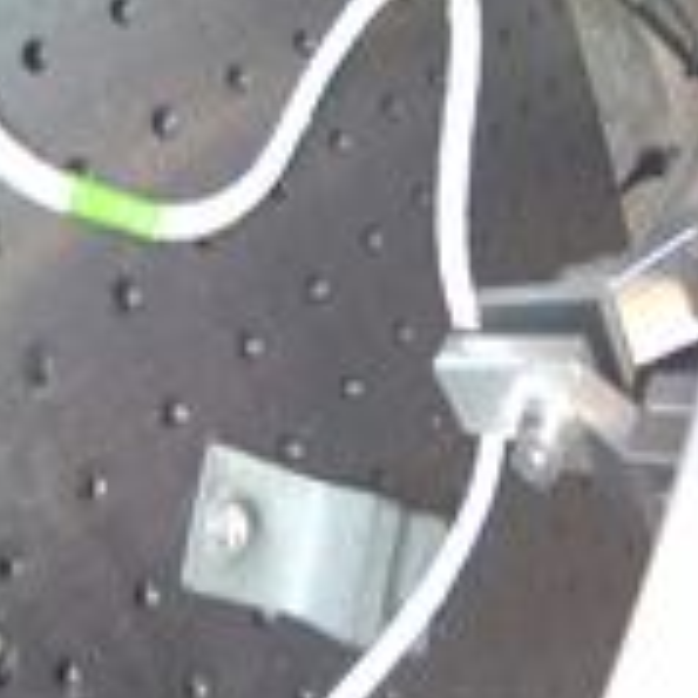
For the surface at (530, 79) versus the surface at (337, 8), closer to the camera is the surface at (337, 8).
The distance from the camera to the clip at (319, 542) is 162 millimeters.
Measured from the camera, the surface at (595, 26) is 543 millimeters away.
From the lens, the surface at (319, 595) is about 157 millimeters away.
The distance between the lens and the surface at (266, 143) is 163 millimeters.
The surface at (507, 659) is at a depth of 224 millimeters.
